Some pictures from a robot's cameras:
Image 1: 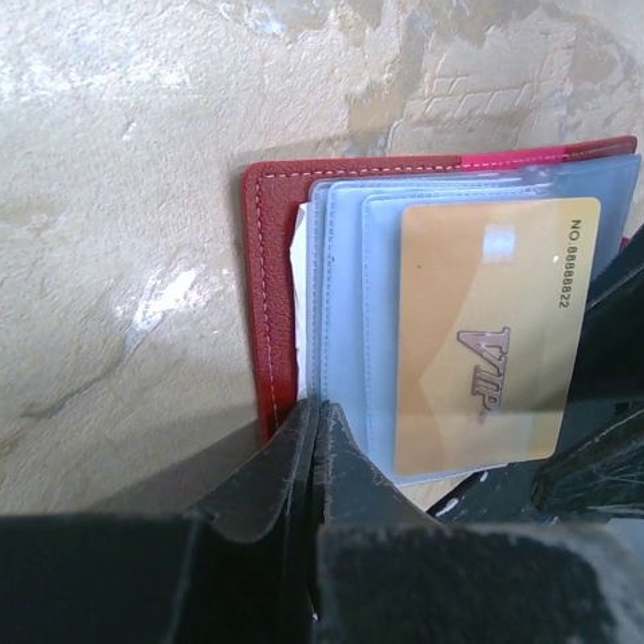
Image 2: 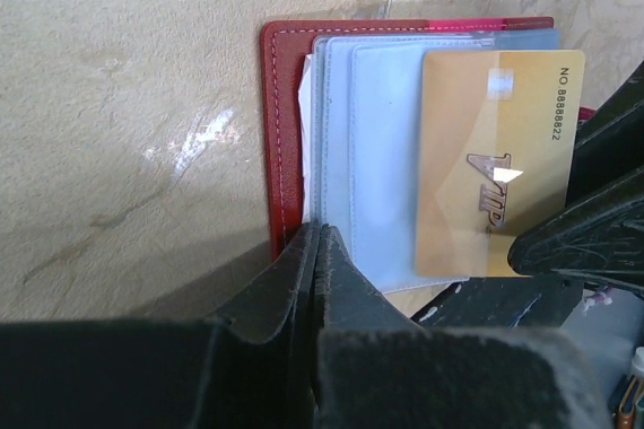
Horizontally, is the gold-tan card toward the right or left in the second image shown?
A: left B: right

B

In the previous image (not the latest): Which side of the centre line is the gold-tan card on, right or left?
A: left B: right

B

